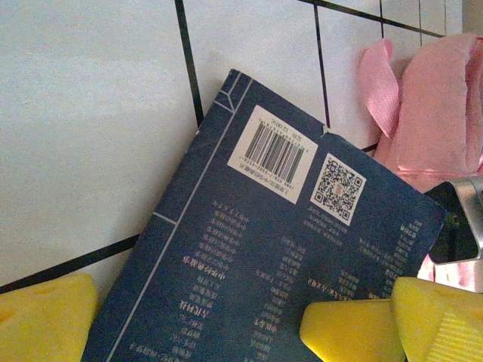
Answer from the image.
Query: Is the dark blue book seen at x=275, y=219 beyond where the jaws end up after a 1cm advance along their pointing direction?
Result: yes
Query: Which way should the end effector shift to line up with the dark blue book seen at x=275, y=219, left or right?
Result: right
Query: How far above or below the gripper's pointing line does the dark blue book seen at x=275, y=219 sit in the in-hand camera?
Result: 0.8cm up
